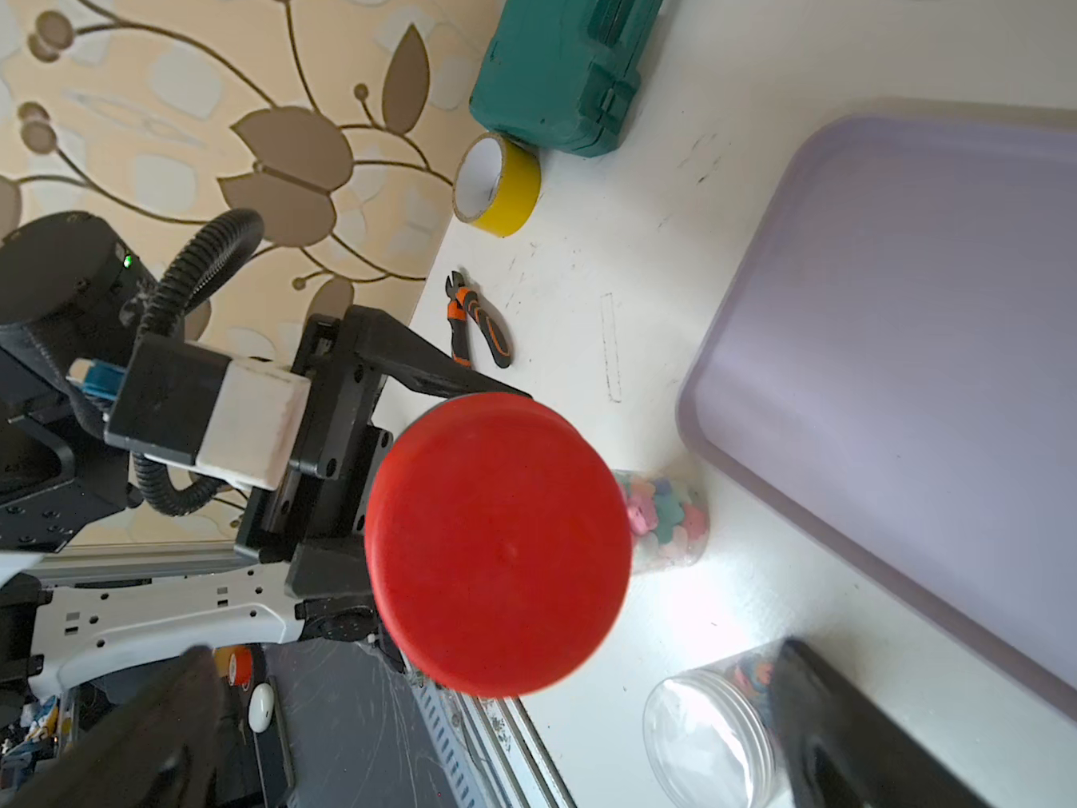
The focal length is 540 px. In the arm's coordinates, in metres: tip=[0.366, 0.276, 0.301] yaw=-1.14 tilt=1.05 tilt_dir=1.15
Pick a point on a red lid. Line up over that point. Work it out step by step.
Red lid: at (497, 517)
Where the gripper would land: (609, 649)
Gap right in the image ≈ -0.012 m
Gap up in the image ≈ 0.026 m
Image right, in the arm's axes = (cos(yaw), sin(yaw)) = (cos(-1.14), sin(-1.14)) = (0.418, -0.909)
Image up, in the arm's axes = (-sin(yaw), cos(yaw)) = (0.909, 0.418)
Move = gap right · image right + gap up · image up = -0.012 · (0.418, -0.909) + 0.026 · (0.909, 0.418) = (0.019, 0.022) m
Goal = tip + move = (0.366, 0.276) + (0.019, 0.022) = (0.385, 0.298) m
Distance to move = √(0.019² + 0.022²) = 0.029 m
Lined up already (within 0.02 m)? 0.029 ≥ 0.02, so no
